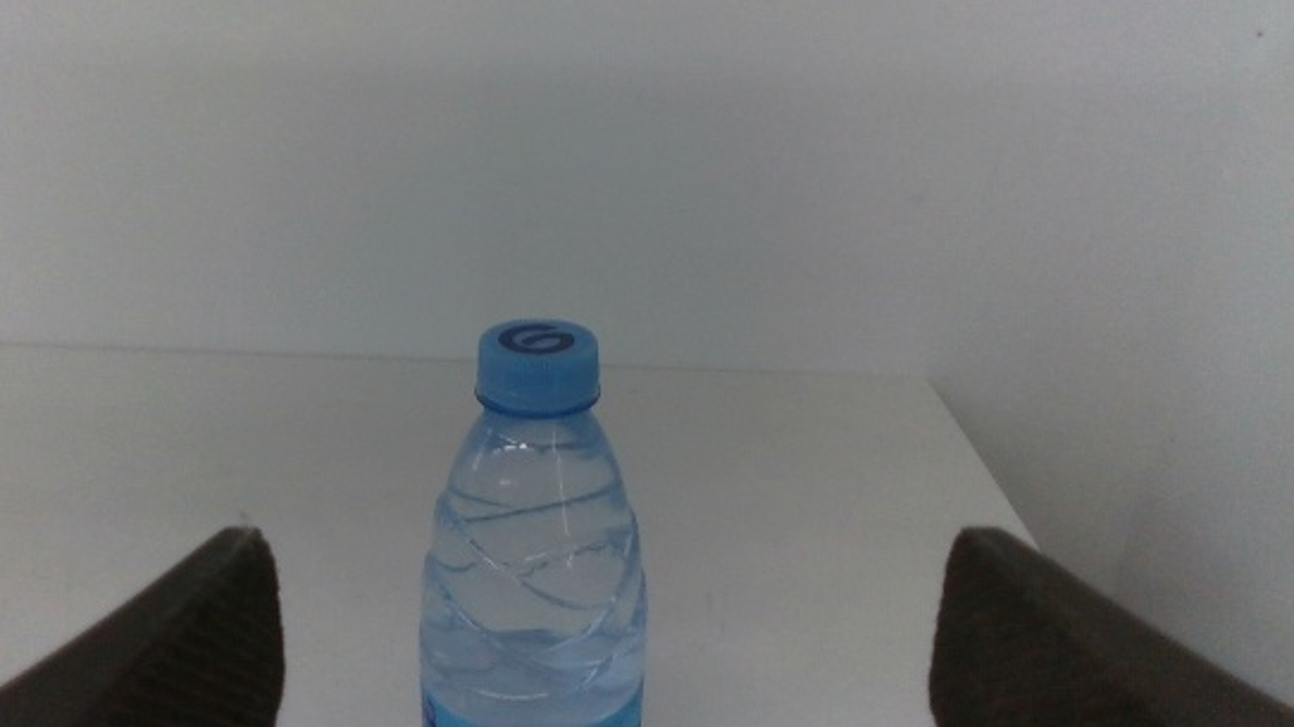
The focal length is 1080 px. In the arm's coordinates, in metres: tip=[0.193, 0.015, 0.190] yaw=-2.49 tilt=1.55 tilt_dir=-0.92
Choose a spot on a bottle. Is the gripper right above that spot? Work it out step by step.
Bottle: at (518, 706)
Spot straight below the gripper: below the image
Error right in the image ≈ -0.009 m
Error up in the image ≈ 0.123 m
Image right, in the arm's axes = (cos(yaw), sin(yaw)) = (cos(-2.49), sin(-2.49)) = (-0.795, -0.606)
Image up, in the arm's axes = (-sin(yaw), cos(yaw)) = (0.606, -0.795)
Move = error right × image right + error up × image up = -0.009 × (-0.795, -0.606) + 0.123 × (0.606, -0.795) = (0.082, -0.092) m
New position = tip + move = (0.193, 0.015) + (0.082, -0.092) = (0.275, -0.077) m
Length of the move = √(0.082² + (-0.092)²) = 0.123 m
Lined up (within 0.02 m)? 0.123 ≥ 0.02, so no
